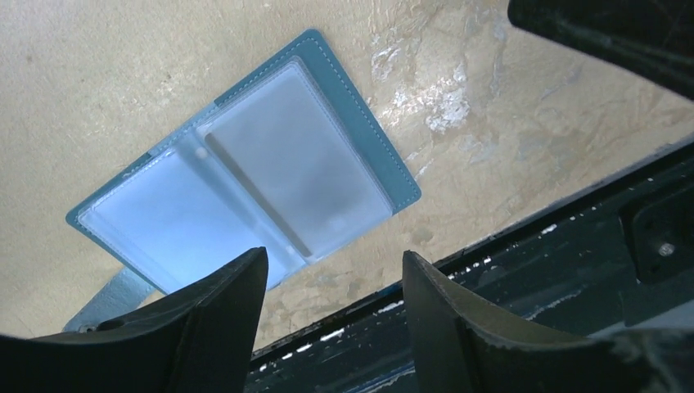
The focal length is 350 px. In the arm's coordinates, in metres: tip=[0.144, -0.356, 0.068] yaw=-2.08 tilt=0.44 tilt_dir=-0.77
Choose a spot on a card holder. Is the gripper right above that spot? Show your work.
Card holder: pixel (278, 173)
Going straight down, the gripper lands at: (326, 209)
Gap right in the picture ~ -0.024 m
Gap up in the picture ~ 0.021 m
Picture right, in the arm's axes = (cos(yaw), sin(yaw)) = (cos(-2.08), sin(-2.08)) = (-0.487, -0.873)
Picture up, in the arm's axes = (-sin(yaw), cos(yaw)) = (0.873, -0.487)
Move = gap right * picture right + gap up * picture up = -0.024 * (-0.487, -0.873) + 0.021 * (0.873, -0.487) = (0.030, 0.011) m
New position = tip + move = (0.144, -0.356) + (0.030, 0.011) = (0.174, -0.345) m
Length of the move = sqrt(0.030**2 + 0.011**2) = 0.032 m
Lined up (within 0.02 m)? 0.032 >= 0.02, so no
